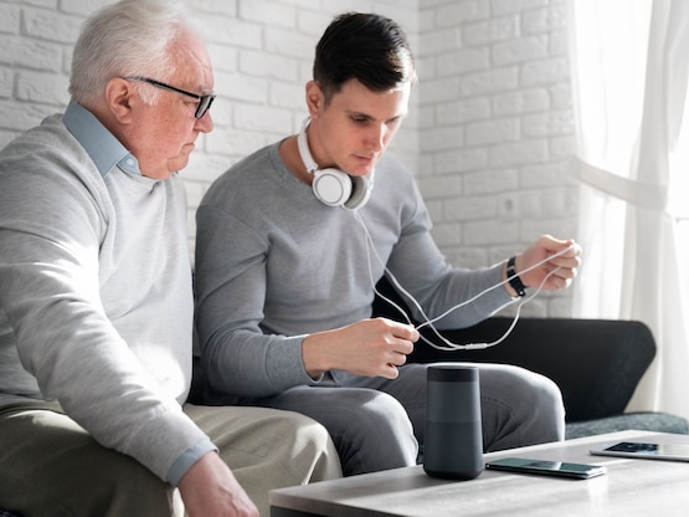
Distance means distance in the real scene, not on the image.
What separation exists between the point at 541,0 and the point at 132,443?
2.40 metres

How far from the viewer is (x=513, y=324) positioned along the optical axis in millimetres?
2528

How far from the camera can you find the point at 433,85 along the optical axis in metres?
3.60

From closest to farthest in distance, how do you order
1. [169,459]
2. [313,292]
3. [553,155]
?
[169,459] → [313,292] → [553,155]

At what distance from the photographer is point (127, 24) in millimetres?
1902

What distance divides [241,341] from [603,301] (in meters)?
1.44

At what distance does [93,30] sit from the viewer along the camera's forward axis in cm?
192

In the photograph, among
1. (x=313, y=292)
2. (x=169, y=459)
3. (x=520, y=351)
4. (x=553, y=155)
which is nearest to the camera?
(x=169, y=459)

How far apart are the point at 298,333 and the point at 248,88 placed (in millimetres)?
1107

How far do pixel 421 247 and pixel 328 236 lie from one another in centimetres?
36

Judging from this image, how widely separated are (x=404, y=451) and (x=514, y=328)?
0.96 meters

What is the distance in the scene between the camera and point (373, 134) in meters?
2.14

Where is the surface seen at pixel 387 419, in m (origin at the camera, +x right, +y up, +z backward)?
(0.08, -0.29, -1.87)

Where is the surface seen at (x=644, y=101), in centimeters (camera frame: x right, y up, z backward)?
(85, 44, -294)

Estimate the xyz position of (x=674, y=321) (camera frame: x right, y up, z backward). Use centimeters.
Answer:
(91, -17, -287)

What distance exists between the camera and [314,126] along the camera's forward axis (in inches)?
87.0

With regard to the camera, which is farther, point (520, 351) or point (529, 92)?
point (529, 92)

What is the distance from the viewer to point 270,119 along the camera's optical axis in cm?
314

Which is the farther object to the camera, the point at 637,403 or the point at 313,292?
the point at 637,403

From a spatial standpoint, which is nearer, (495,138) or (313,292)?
(313,292)

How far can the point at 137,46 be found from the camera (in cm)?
190

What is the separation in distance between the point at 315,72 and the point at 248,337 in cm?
61

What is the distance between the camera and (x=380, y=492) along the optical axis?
55.0 inches
